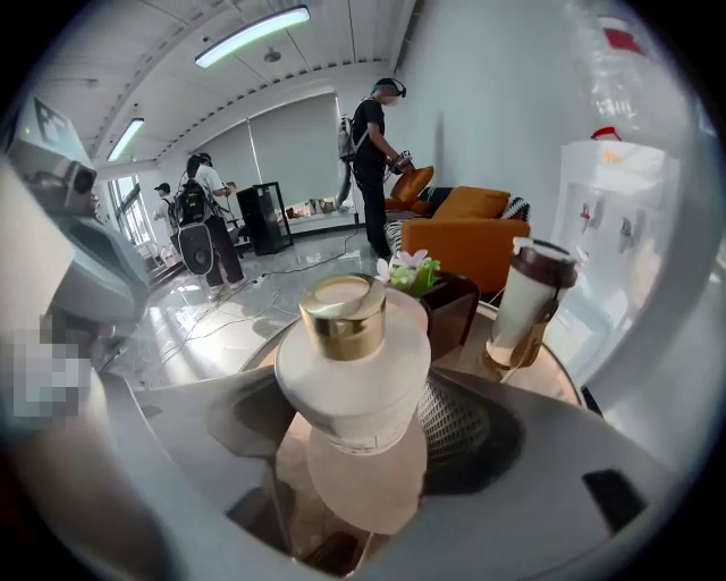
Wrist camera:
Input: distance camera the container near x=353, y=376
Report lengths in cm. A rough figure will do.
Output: 5cm
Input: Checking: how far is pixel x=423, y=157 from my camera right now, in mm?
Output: 1826mm
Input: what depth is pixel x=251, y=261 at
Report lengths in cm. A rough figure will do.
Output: 232cm
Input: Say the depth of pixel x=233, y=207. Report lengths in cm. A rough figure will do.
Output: 273cm
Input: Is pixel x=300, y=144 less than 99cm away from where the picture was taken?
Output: No
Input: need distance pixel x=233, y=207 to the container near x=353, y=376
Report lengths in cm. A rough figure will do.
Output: 400cm
